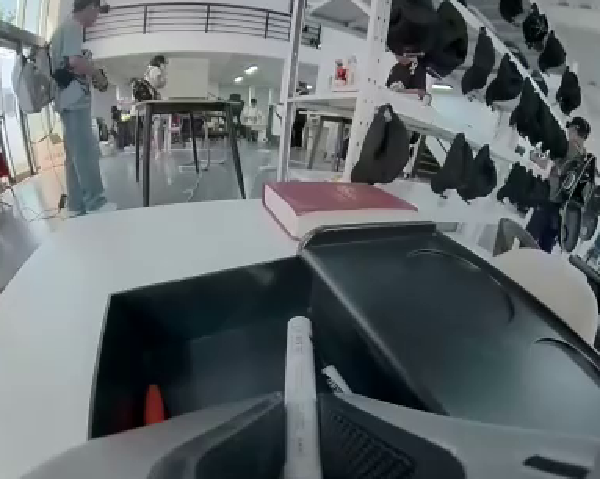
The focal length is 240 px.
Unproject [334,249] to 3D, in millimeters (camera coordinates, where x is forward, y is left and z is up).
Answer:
(156, -23, -6)

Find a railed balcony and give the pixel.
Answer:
[209,22]

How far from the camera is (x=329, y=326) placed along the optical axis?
13.2cm

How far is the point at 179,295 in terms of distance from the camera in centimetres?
13.0

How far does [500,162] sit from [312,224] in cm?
146.8

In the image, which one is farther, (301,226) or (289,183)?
(289,183)

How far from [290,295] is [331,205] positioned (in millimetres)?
190

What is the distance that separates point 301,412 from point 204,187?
7.504ft

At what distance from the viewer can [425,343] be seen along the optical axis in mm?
92

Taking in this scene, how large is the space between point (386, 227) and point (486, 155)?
1071 millimetres

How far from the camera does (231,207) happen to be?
1.298 ft

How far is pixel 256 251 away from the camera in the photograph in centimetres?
28.0

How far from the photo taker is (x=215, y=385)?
12.4 centimetres

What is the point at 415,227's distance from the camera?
7.56 inches

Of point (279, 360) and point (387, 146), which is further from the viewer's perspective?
point (387, 146)

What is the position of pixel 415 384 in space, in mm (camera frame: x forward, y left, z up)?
(75, -46, -55)

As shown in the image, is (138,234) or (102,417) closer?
(102,417)

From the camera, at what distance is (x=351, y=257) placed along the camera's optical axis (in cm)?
15.0
